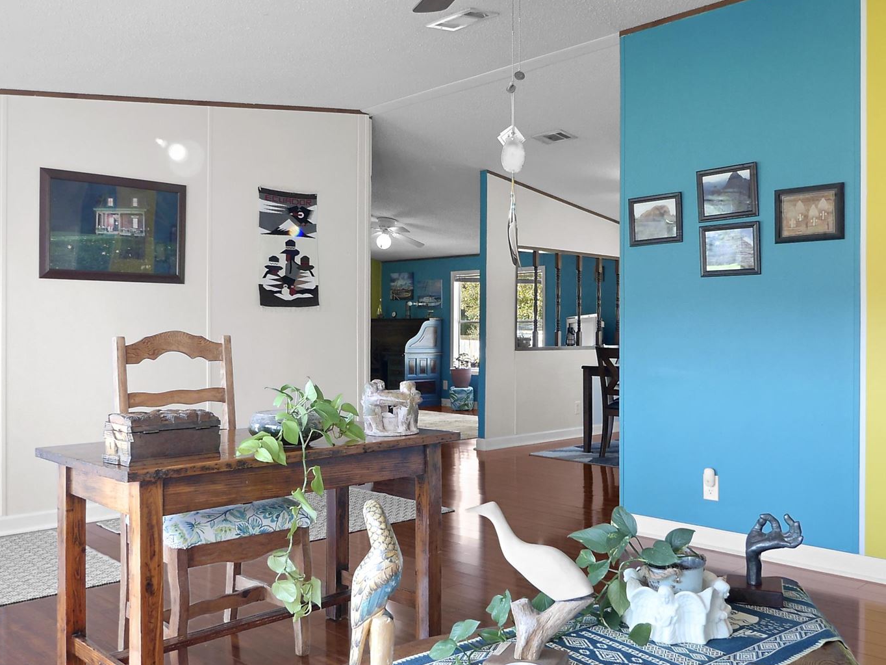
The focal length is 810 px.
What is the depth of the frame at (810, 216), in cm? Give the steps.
Opposite edges: (775, 212), (844, 212)
True size ≈ 33.0 cm
Apparent size = 844 - 775 = 69 px
Depth = focal length * true size / apparent size = 810 * 33.0 / 69 = 387.4 cm
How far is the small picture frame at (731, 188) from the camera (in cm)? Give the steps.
Opposite edges: (697, 191), (758, 191)
True size ≈ 30.7 cm
Apparent size = 758 - 697 = 61 px
Depth = focal length * true size / apparent size = 810 * 30.7 / 61 = 407.7 cm
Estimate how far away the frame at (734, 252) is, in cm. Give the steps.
Opposite edges: (700, 248), (759, 248)
True size ≈ 30.2 cm
Apparent size = 759 - 700 = 59 px
Depth = focal length * true size / apparent size = 810 * 30.2 / 59 = 414.6 cm
